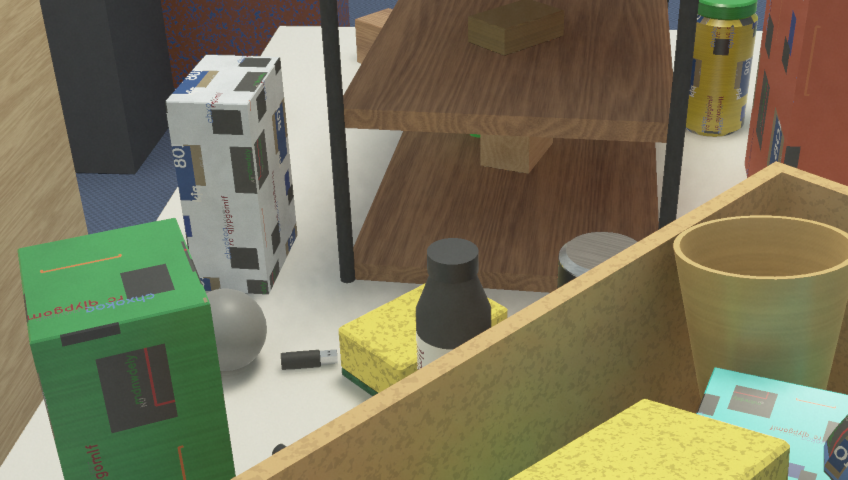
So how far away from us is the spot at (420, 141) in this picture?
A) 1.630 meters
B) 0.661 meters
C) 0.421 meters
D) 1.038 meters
D) 1.038 meters

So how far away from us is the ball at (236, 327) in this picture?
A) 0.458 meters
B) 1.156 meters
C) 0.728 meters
C) 0.728 meters

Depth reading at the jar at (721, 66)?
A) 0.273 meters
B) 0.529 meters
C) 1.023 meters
C) 1.023 meters

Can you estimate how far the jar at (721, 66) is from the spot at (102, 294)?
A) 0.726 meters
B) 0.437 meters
A) 0.726 meters

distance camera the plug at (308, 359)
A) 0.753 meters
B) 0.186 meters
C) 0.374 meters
A) 0.753 meters

